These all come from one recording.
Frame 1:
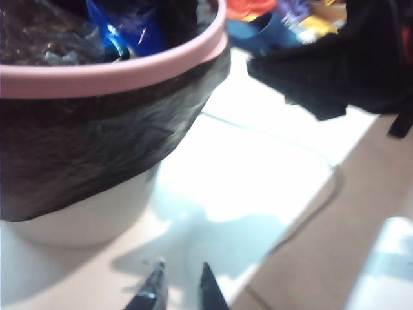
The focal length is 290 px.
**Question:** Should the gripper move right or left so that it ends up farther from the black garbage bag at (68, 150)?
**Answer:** Right

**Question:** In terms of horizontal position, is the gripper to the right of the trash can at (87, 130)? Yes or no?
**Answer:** Yes

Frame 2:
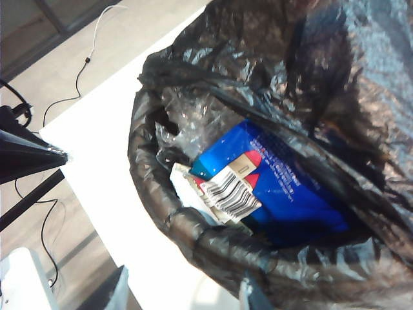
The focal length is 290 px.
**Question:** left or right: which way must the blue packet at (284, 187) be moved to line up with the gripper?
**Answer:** Left

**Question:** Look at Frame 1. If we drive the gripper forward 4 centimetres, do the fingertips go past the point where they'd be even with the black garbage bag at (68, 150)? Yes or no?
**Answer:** No

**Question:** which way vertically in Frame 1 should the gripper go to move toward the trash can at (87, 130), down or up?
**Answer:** Up

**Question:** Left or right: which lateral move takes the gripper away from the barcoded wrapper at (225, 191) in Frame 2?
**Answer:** Left

